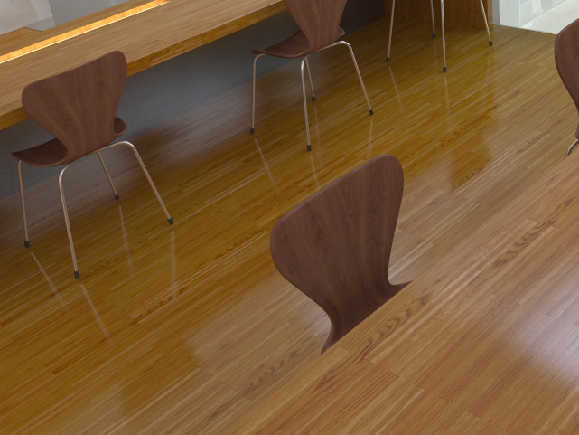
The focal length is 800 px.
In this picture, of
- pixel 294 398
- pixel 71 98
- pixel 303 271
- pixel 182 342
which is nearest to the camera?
pixel 294 398

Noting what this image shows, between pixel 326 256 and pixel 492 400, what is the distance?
0.54m

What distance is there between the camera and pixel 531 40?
412 centimetres

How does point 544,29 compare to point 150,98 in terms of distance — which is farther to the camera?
point 544,29

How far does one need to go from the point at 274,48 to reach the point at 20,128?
1.13m

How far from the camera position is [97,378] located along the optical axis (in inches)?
90.2

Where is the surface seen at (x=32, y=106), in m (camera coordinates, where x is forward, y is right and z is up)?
(2.48, -0.80, 0.35)

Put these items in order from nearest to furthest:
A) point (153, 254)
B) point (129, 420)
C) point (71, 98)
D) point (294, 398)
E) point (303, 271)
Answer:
point (294, 398) → point (303, 271) → point (129, 420) → point (71, 98) → point (153, 254)

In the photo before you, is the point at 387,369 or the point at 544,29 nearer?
the point at 387,369

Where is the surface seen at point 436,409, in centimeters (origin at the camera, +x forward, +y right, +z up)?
(117, 21, -27)

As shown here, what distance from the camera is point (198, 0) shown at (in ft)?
11.2

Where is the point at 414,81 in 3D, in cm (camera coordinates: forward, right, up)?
(386, 61, 66)

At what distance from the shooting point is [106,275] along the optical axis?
2755 mm

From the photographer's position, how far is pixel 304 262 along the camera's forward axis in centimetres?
158

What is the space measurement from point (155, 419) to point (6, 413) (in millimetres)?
436

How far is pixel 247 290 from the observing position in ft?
8.37

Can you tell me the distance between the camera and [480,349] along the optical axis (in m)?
1.26

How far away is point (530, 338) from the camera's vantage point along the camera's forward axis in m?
1.27

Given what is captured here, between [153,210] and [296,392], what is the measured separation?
6.46 feet

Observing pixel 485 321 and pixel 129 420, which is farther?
pixel 129 420

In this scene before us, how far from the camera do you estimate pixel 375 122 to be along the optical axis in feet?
11.5

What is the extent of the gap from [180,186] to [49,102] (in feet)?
2.75

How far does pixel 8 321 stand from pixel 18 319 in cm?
3
